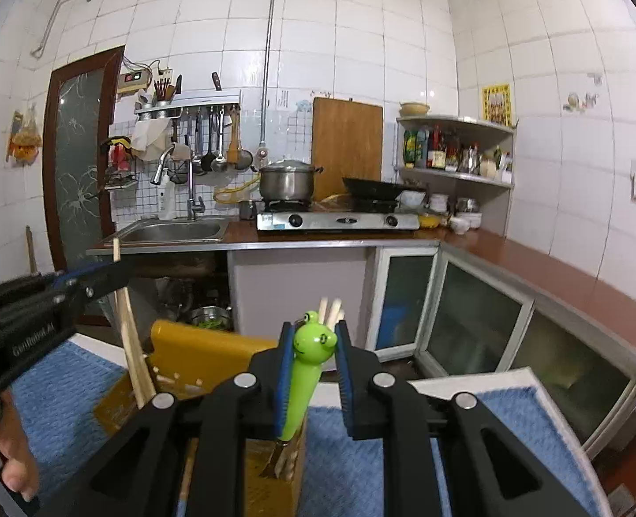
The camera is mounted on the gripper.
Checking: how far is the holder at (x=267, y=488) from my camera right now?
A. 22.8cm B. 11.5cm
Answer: B
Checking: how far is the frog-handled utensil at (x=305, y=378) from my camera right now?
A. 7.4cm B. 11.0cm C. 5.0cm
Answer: B
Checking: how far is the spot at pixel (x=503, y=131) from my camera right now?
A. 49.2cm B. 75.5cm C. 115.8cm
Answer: C
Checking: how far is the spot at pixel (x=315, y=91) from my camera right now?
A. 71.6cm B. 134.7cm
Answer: B
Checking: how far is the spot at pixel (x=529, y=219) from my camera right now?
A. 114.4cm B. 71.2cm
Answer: A
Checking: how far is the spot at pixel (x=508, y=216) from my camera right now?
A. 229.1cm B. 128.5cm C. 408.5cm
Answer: B
